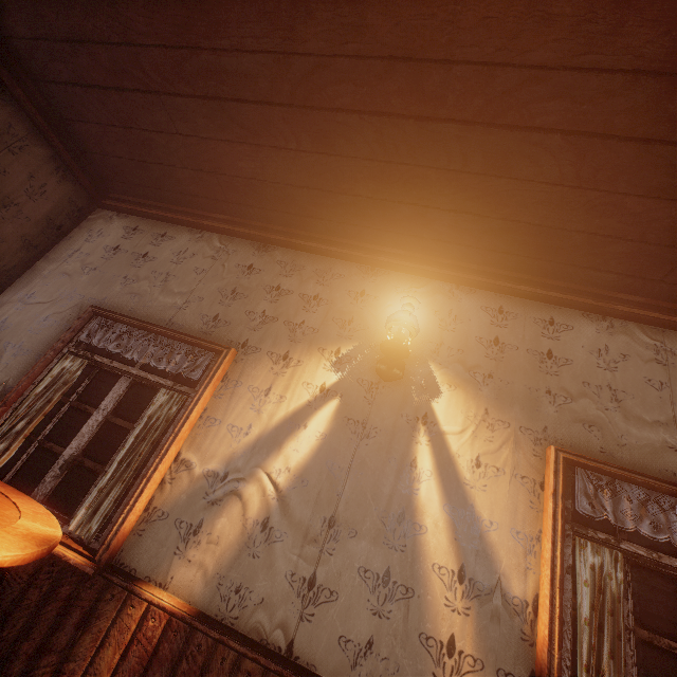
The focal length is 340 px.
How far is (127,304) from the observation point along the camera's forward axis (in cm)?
328

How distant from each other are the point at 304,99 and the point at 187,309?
2.01 meters

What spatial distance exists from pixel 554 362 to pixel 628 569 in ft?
4.37

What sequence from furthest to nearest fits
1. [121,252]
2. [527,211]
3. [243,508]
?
[121,252] → [527,211] → [243,508]

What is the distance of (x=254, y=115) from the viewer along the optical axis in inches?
106

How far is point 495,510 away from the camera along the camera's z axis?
2117mm

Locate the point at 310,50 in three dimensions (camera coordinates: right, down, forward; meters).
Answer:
(-0.18, -1.86, 2.19)

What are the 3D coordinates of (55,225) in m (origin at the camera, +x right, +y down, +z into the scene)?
(-3.17, -1.26, 3.79)

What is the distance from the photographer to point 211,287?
332cm

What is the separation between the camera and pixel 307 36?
2135 mm

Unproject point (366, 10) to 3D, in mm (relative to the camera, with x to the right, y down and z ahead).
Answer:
(160, -1874, 1932)

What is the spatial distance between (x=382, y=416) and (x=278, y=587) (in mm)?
1226

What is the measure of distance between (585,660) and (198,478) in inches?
94.0

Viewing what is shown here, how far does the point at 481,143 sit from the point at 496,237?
2.61 ft

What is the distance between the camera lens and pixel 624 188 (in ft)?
7.23

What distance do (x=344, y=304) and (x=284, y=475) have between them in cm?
153

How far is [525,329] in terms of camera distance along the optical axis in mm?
2809

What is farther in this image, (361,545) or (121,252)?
(121,252)

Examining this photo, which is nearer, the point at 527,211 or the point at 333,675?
the point at 333,675

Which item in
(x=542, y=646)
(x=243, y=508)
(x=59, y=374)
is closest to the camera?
(x=542, y=646)

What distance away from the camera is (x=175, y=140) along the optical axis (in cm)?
316

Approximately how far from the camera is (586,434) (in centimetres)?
232
